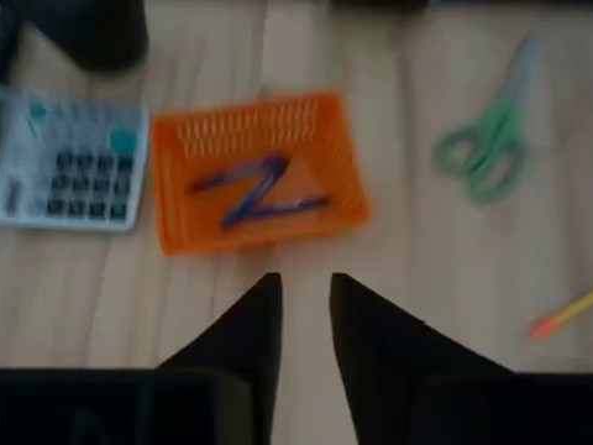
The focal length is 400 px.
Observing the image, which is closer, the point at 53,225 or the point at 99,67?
the point at 53,225

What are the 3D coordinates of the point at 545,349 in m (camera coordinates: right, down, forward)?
(0.198, 0.101, 0.325)

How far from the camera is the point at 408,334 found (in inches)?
2.82

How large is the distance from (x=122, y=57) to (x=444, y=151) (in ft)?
1.028

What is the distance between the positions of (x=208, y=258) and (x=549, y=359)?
285 mm

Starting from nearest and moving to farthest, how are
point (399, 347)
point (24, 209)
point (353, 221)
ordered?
point (399, 347), point (353, 221), point (24, 209)

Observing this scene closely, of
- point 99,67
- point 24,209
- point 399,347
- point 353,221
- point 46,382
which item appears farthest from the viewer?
point 99,67

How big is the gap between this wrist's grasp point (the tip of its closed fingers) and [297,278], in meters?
0.223

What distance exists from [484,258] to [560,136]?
0.146m

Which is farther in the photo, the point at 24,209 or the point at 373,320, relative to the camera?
the point at 24,209

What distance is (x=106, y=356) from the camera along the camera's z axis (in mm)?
305

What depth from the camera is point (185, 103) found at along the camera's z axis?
1.229 ft

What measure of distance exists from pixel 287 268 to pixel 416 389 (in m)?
0.275

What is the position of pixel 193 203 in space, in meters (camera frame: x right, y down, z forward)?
(-0.089, -0.016, 0.342)

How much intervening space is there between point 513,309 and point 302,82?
0.274 meters

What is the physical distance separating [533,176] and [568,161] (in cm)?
3.9

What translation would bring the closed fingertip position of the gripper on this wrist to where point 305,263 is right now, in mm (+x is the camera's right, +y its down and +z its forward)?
(3, 15, 225)

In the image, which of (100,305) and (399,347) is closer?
(399,347)

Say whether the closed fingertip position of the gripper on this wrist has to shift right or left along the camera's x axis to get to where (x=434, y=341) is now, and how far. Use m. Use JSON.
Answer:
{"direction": "right", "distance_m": 0.019}

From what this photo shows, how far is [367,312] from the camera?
81 millimetres

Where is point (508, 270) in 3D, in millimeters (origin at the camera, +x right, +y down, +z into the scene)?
(177, 40, 343)

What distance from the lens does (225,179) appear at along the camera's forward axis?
349mm

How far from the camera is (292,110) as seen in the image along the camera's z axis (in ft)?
1.087

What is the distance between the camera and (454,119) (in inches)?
15.07

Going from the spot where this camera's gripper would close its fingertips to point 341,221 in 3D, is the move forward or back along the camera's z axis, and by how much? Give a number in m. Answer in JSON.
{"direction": "forward", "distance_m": 0.183}

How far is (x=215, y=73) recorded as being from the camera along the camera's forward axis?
0.386 metres

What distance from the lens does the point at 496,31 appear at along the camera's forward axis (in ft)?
1.366
